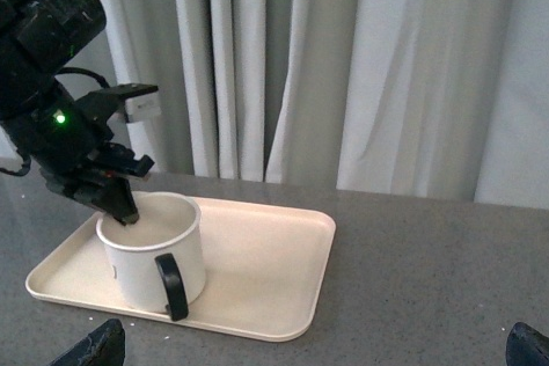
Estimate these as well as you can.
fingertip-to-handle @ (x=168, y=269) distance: 12 in
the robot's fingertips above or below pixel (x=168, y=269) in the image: below
